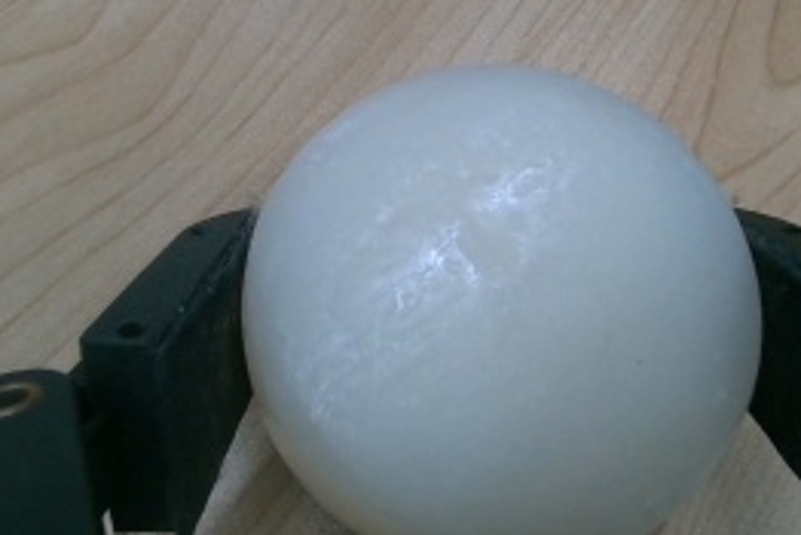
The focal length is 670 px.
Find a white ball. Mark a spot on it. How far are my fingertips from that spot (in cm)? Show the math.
Where the fingertips would meet: at (475, 258), depth ≈ 11.4 cm
White ball: at (502, 307), depth ≈ 6.8 cm
Ahead = object depth - fingertip depth = 6.8 - 11.4 = -4.6 cm
Right of the fingertips ≈ -0.1 cm
Down from the fingertips ≈ 0.2 cm
Total distance = √(ahead² + right² + down²) = √((-4.6)² + (-0.1)² + 0.2²) = 4.6 cm
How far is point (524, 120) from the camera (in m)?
0.078
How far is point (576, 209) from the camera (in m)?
0.072
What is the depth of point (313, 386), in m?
0.070
